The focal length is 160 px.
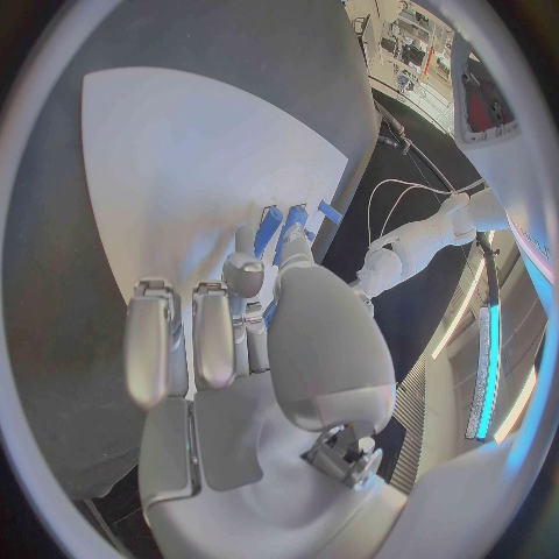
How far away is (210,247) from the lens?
0.117m

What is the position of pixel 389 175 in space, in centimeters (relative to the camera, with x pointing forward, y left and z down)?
(51.7, -50.6, -36.1)

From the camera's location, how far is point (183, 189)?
0.249 ft

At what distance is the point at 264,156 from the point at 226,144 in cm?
3.9

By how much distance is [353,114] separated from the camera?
0.621ft

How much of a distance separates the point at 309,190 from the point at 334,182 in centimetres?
11.3

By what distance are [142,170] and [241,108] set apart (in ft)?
0.212

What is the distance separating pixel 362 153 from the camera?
0.353 meters

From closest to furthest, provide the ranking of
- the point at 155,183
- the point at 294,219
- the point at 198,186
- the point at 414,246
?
the point at 155,183, the point at 198,186, the point at 294,219, the point at 414,246

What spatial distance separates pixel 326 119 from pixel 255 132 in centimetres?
11.8

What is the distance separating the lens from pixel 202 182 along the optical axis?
3.29 inches

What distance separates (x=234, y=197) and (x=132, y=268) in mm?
81

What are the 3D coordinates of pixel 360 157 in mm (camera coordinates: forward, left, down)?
(360, -250, -278)

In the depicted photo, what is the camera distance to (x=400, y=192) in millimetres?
525

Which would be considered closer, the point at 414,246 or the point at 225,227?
the point at 225,227

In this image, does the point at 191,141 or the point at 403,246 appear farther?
the point at 403,246

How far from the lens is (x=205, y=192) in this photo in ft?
0.293

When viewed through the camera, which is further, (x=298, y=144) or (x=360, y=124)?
(x=360, y=124)

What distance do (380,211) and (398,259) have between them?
0.373 m

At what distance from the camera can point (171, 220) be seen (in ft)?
0.261

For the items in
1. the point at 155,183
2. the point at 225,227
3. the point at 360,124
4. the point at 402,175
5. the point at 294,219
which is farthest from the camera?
the point at 402,175

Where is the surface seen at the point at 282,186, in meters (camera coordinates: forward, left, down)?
(0.151, -0.009, -0.076)

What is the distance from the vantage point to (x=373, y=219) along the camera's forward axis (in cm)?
63.0
